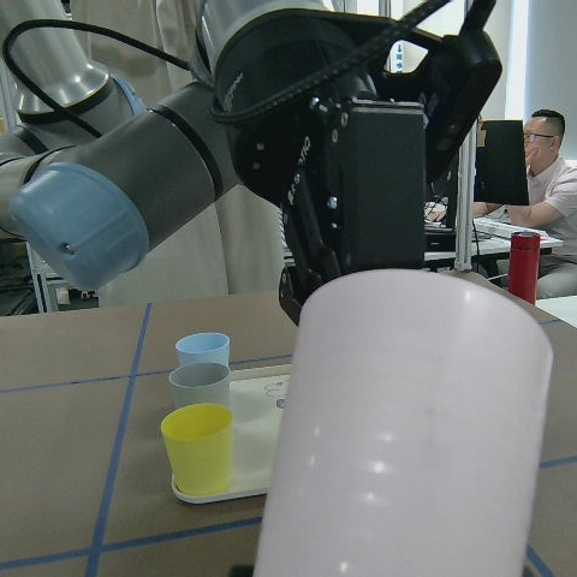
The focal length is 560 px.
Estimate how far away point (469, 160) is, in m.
1.333
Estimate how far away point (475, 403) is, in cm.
14.5
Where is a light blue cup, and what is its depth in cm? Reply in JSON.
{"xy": [202, 348], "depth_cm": 83.4}
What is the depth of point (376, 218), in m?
0.193
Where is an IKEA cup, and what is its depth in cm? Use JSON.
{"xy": [189, 435], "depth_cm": 63.0}
